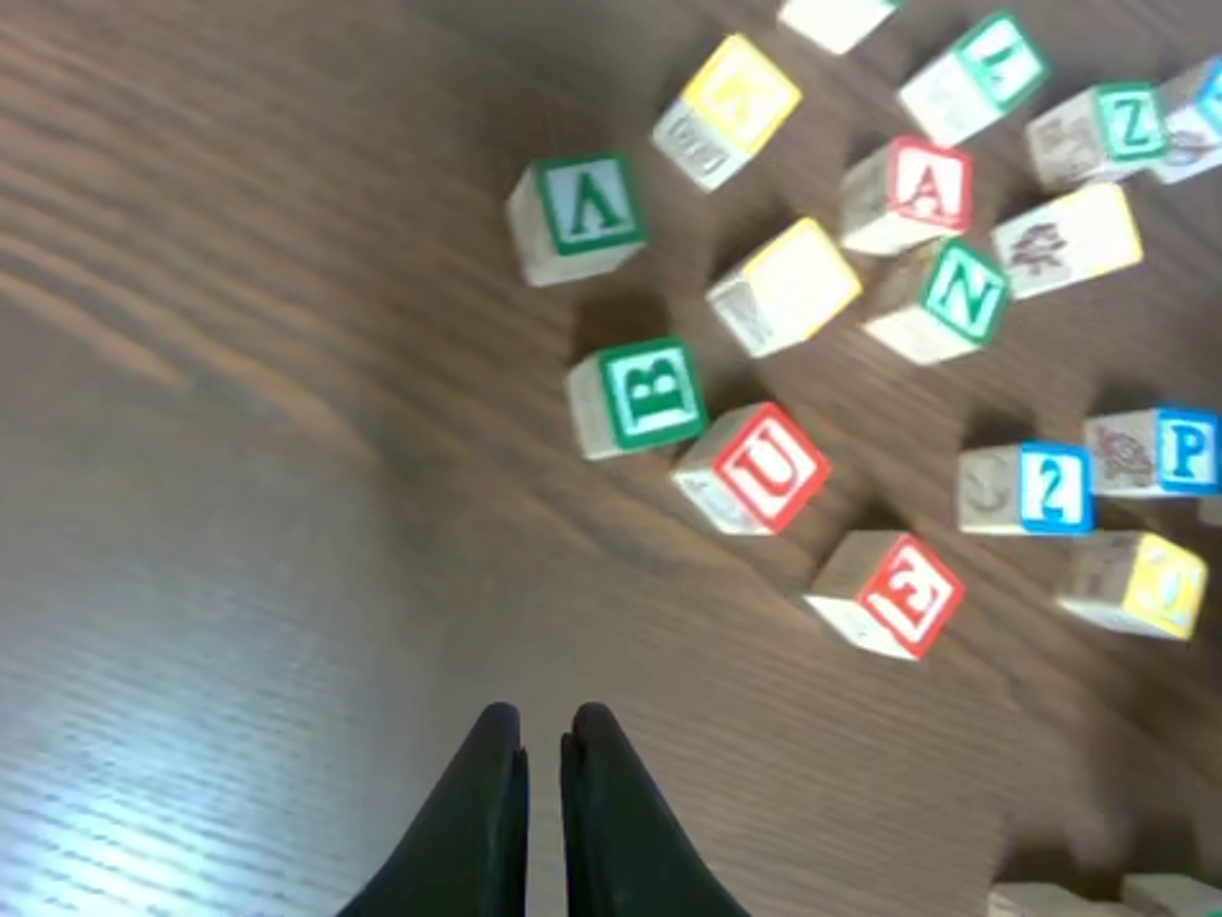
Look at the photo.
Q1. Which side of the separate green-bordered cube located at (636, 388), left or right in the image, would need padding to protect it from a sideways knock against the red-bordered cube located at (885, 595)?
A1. Right.

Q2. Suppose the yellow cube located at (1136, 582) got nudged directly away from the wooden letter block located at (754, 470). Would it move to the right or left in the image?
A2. Right.

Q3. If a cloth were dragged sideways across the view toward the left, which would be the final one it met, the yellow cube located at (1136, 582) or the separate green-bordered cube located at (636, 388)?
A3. The separate green-bordered cube.

